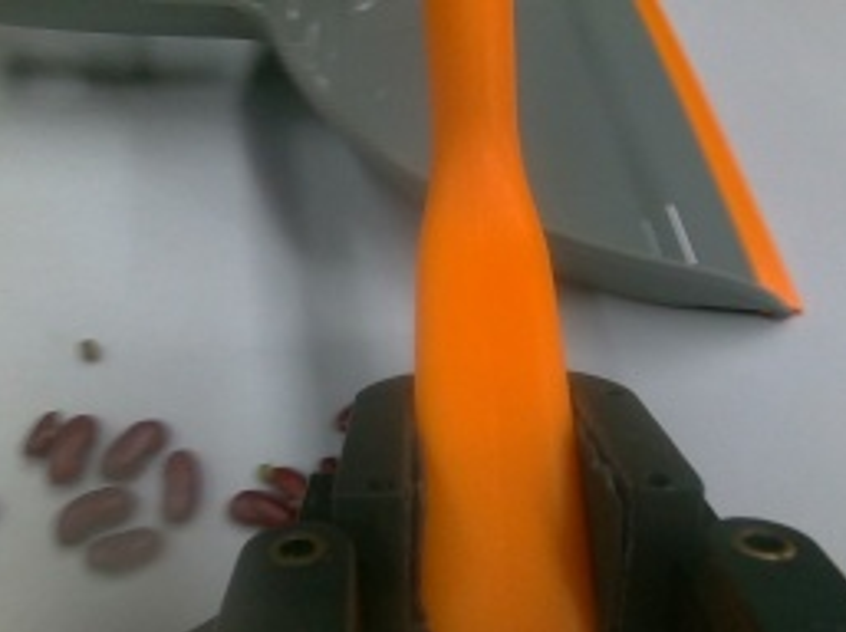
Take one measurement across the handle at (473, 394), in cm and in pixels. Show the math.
Real size ≈ 1.9 cm
Edges: (416, 395), (567, 394)
Size in pixels = √((567 − 416)² + (395 − 394)²) = 151 px
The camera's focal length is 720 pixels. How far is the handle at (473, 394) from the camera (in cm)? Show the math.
Distance = focal length × real size ÷ size in pixels = 720 × 1.9 ÷ 151 = 9.1 cm
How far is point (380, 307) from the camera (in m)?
0.185
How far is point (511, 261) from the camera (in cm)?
9.0
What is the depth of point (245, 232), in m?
0.190
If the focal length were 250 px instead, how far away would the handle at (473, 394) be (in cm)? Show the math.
Distance = focal length × real size ÷ size in pixels = 250 × 1.9 ÷ 151 = 3.1 cm
